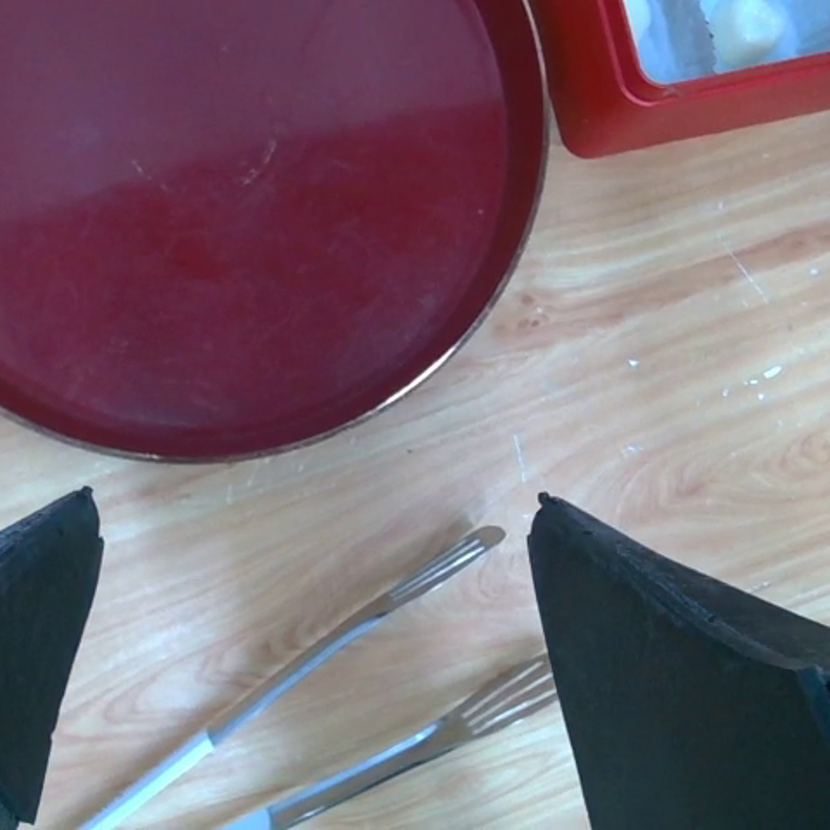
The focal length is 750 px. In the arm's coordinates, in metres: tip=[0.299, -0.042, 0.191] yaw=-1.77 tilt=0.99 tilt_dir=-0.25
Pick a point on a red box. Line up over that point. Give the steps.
Red box: pixel (621, 111)
Where the gripper would land: (285, 500)
Offset right in the picture ≈ 0.133 m
Offset up in the picture ≈ 0.159 m
Picture right, in the arm's axes = (cos(yaw), sin(yaw)) = (cos(-1.77), sin(-1.77)) = (-0.198, -0.980)
Picture up, in the arm's axes = (-sin(yaw), cos(yaw)) = (0.980, -0.198)
Move = offset right × picture right + offset up × picture up = 0.133 × (-0.198, -0.980) + 0.159 × (0.980, -0.198) = (0.129, -0.162) m
New position = tip + move = (0.299, -0.042) + (0.129, -0.162) = (0.428, -0.204) m
Length of the move = √(0.129² + (-0.162)²) = 0.207 m
Already lined up (within 0.02 m)? 0.207 ≥ 0.02, so no
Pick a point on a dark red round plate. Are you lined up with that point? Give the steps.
Dark red round plate: pixel (182, 199)
Where the gripper would land: (285, 500)
Offset right in the picture ≈ -0.048 m
Offset up in the picture ≈ 0.130 m
Picture right, in the arm's axes = (cos(yaw), sin(yaw)) = (cos(-1.77), sin(-1.77)) = (-0.198, -0.980)
Picture up, in the arm's axes = (-sin(yaw), cos(yaw)) = (0.980, -0.198)
Move = offset right × picture right + offset up × picture up = -0.048 × (-0.198, -0.980) + 0.130 × (0.980, -0.198) = (0.137, 0.021) m
New position = tip + move = (0.299, -0.042) + (0.137, 0.021) = (0.436, -0.021) m
Length of the move = √(0.137² + 0.021²) = 0.139 m
Lined up (within 0.02 m)? 0.139 ≥ 0.02, so no
